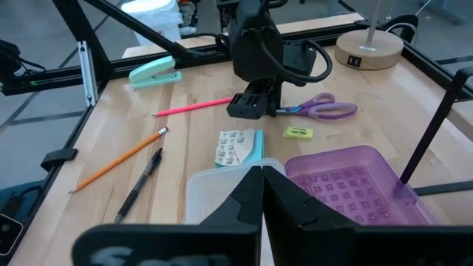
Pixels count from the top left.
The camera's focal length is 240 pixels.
**Question:** In a left-right mirrored copy of the photo, which side of the orange pencil at pixel [163, 130] is the purple-handled scissors at pixel [321, 103] on, left or right?
**Answer:** Left.

**Question:** If the photo were cut vertically halfway between the orange pencil at pixel [163, 130] and the purple-handled scissors at pixel [321, 103], would the orange pencil at pixel [163, 130] be on the left or right piece?
**Answer:** Left.

**Question:** Which way should the camera pan to bring the pink-red pencil at pixel [160, 114] to the centre of the view, left or right?
**Answer:** Left.

